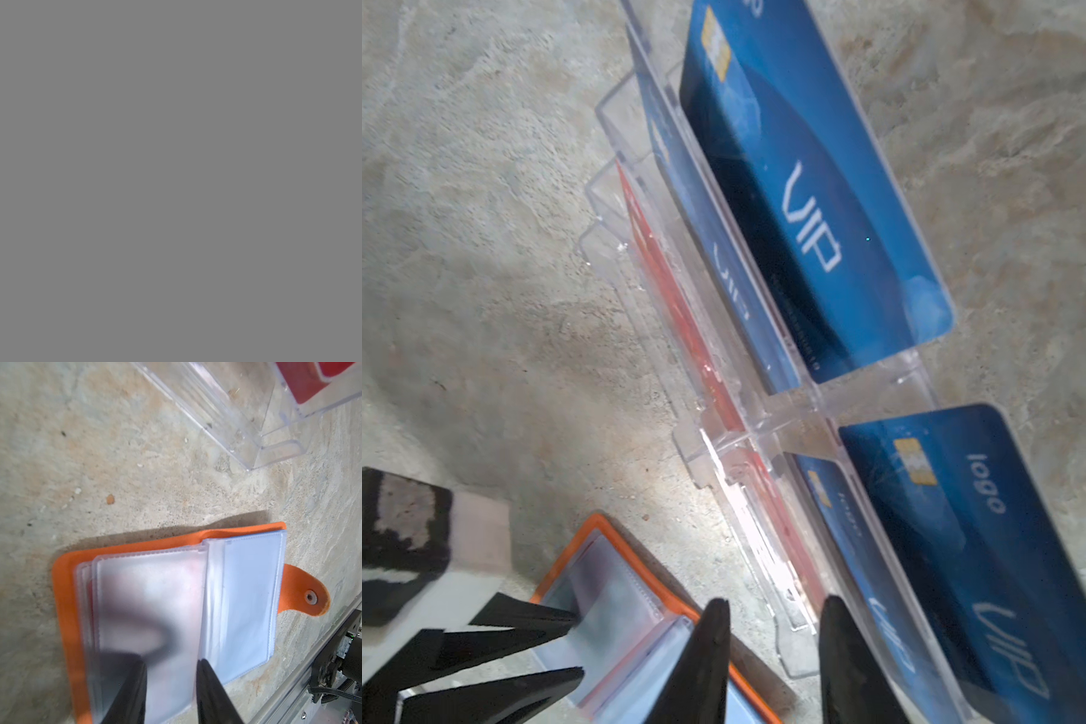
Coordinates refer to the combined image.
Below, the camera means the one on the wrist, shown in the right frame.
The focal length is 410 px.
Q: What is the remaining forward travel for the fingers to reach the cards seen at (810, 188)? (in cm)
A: 3.0 cm
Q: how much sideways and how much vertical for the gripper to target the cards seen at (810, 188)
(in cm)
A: right by 1.0 cm, up by 8.5 cm
